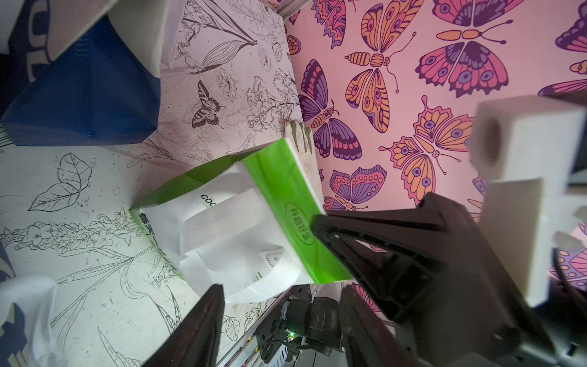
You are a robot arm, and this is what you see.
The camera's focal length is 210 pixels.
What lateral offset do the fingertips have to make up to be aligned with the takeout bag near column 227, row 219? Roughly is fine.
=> left: 4 centimetres
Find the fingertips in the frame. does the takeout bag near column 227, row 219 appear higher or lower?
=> higher
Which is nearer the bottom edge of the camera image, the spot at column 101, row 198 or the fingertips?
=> the fingertips
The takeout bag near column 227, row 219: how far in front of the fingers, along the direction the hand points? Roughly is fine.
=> 7 centimetres
